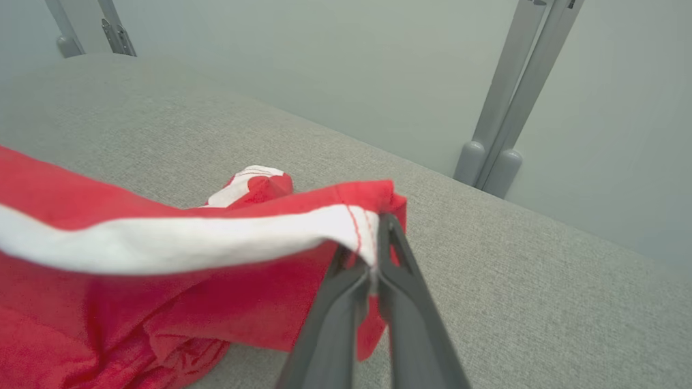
[request] What's the difference between how far the spot at (348, 171) is and how far the spot at (417, 237) is from the camera in inches? Round it.
[reply] 2 inches
[request] State how much farther from the camera the pale wall at (334, 36) is than the spot at (575, 375). I need it in inches. Round it.
[reply] 15 inches
[request] Determine whether the spot at (610, 193) is positioned at a distance of less than 10 inches from the camera. Write 1 for yes and 0 for no.
[reply] 0
[request] Find the real distance, not the image one, between the spot at (192, 11) and the pale wall at (334, 36). I need it in inches. Round it.
[reply] 12 inches
